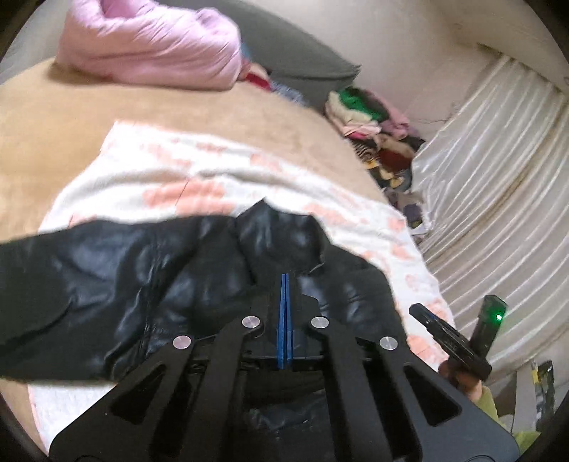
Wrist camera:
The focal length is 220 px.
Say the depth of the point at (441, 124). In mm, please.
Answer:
I'd say 1609 mm.
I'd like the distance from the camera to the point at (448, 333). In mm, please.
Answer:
About 194 mm from the camera.
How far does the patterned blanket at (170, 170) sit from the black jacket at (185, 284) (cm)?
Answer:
Just about 19.3 cm.
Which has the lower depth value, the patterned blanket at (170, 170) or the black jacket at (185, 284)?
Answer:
That's the black jacket.
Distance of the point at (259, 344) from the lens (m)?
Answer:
The point at (259, 344) sits about 0.071 m away.
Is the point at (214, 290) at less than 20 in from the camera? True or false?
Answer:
true
